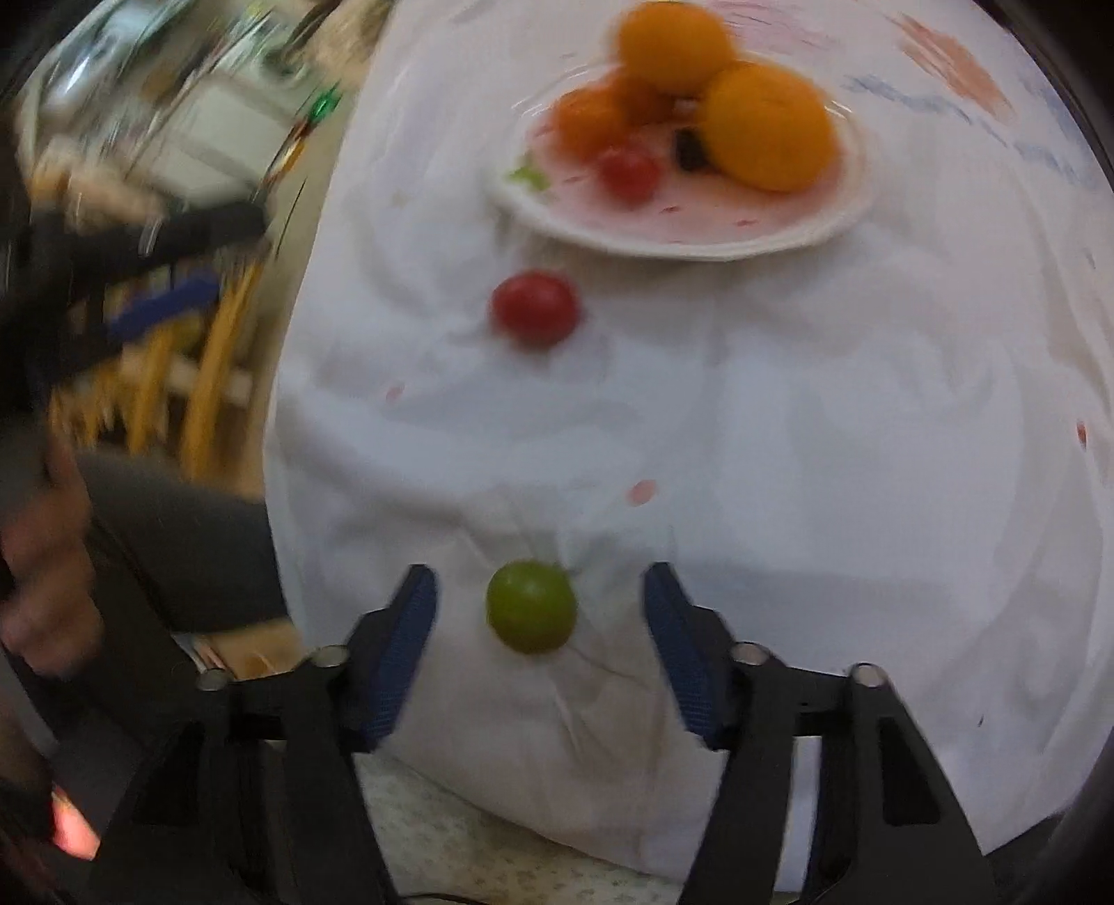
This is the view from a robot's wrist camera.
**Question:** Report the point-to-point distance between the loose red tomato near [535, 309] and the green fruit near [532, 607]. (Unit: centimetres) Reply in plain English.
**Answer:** About 11.1 cm.

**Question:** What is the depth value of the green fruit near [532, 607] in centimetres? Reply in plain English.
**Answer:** Approximately 13.0 cm.

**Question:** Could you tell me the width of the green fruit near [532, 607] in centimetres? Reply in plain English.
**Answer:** Approximately 3.1 cm.

